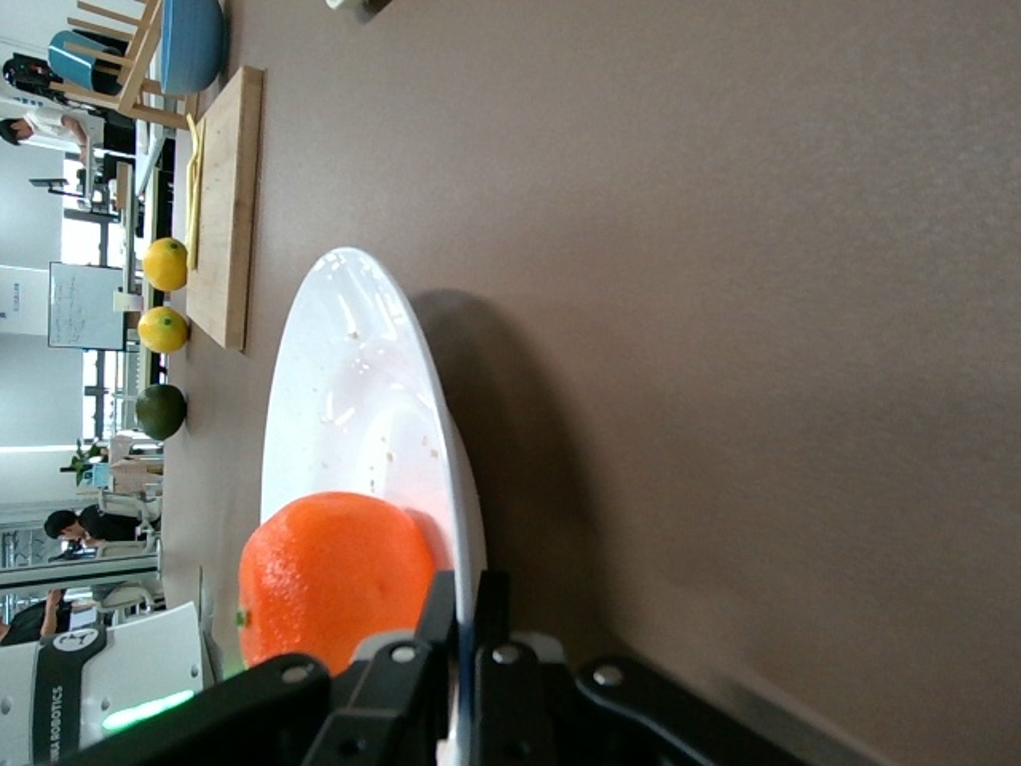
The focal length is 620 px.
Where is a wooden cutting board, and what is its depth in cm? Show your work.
Pixel: (232, 123)
Edge pixels: (214, 339), (233, 75)
Size in the image = √((233 − 214)² + (339 − 75)²) = 265 px
True size ≈ 23.9 cm
Distance from the camera = focal length × true size ÷ size in the image = 620 × 23.9 ÷ 265 = 55.9 cm
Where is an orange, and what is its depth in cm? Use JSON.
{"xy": [335, 573], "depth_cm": 17.6}
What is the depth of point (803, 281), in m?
0.113
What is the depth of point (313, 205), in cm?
37.8
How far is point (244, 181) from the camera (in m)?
0.521
